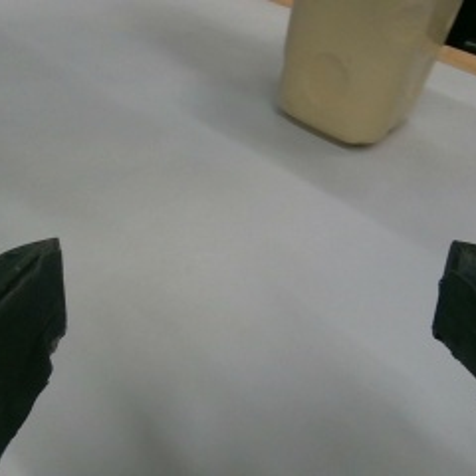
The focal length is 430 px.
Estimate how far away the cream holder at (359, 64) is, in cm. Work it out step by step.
Physical size ≈ 9.2 cm
Edge pixels: (282, 73), (429, 73)
Size in the image = 429 − 282 = 147 px
Depth = focal length × physical size / size in the image = 430 × 9.2 / 147 = 26.9 cm
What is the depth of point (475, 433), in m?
0.165
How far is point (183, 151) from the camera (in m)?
0.280
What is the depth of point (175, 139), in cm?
28.8
